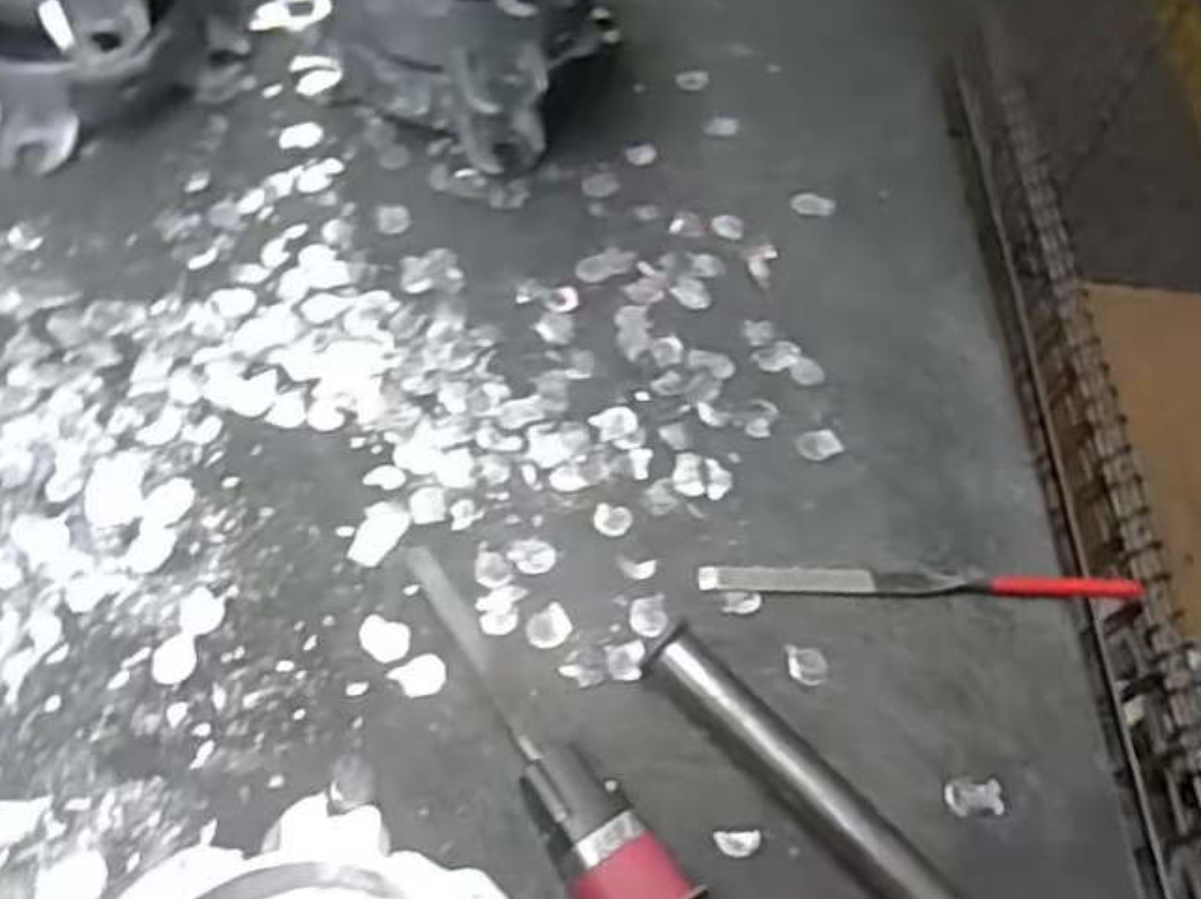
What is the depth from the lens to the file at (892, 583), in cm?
44.8
